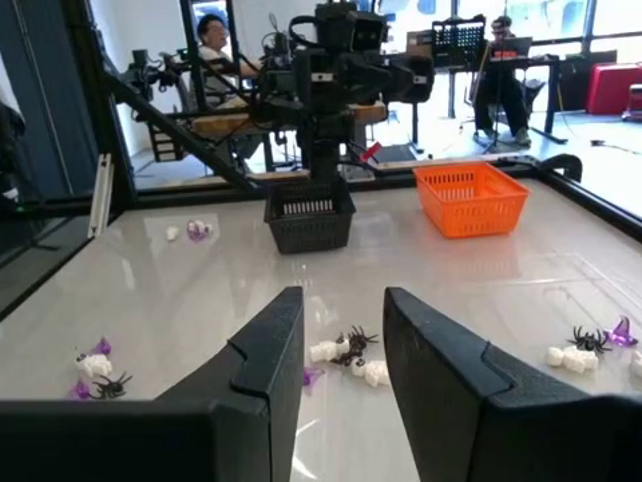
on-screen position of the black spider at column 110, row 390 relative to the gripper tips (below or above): below
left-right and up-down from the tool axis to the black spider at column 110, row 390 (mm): left 173, down 179
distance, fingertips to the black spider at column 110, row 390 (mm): 312
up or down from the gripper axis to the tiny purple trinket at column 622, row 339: down
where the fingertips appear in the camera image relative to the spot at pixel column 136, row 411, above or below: above
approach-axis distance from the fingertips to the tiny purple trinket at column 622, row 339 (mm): 205
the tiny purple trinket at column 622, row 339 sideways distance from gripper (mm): right 241
